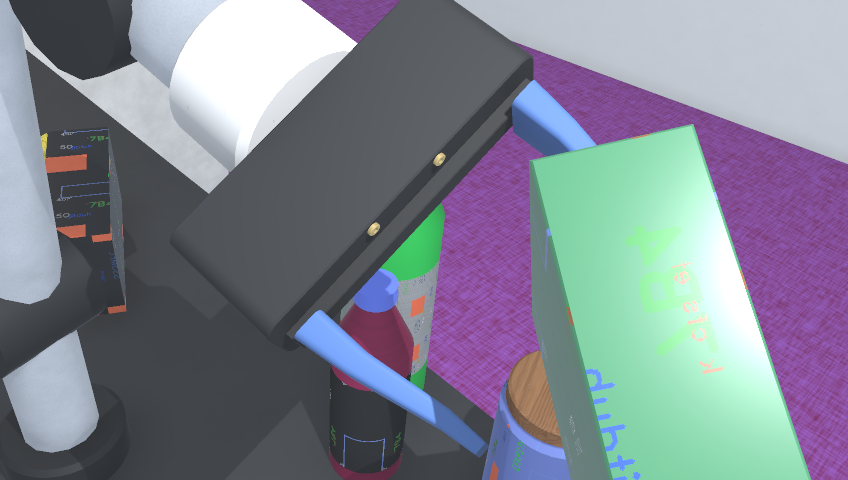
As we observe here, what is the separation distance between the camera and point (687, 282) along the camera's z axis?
0.595ft

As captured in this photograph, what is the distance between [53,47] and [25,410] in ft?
1.056

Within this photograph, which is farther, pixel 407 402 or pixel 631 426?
pixel 407 402

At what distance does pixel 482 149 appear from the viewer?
0.292 metres

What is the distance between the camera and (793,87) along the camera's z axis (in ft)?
8.714

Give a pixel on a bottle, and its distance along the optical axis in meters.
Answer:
[358,408], 0.568 meters

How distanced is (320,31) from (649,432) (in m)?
0.187

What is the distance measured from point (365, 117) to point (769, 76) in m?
2.726

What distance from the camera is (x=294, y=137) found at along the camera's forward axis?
0.940 ft

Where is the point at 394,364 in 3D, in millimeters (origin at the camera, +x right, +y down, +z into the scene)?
(-20, 86, 548)

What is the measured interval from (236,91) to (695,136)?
159mm

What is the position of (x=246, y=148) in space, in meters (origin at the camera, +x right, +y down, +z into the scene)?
(-0.064, -0.033, 0.285)

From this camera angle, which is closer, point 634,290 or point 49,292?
point 634,290

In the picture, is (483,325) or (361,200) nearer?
(361,200)

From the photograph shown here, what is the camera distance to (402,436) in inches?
24.21

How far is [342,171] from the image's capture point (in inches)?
11.01

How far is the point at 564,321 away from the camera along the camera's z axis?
0.196 meters

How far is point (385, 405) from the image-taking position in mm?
568
